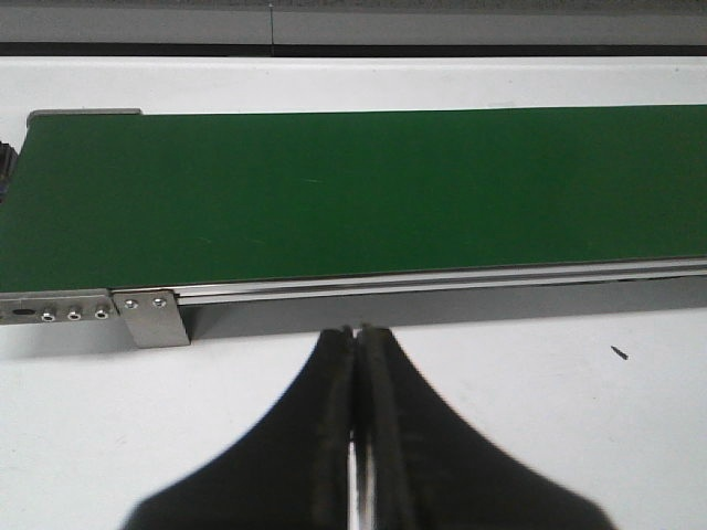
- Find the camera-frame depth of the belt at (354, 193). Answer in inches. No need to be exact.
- 14 inches from the camera.
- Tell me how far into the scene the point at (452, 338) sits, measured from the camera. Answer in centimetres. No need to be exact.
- About 38 centimetres.
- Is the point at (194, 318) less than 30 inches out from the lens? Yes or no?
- Yes
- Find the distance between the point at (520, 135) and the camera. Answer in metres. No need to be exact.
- It's 0.41 metres away.
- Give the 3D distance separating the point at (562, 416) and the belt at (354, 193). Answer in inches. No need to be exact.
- They're about 8 inches apart.
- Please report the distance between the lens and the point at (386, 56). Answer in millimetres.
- The camera is 580 millimetres from the point at (386, 56).
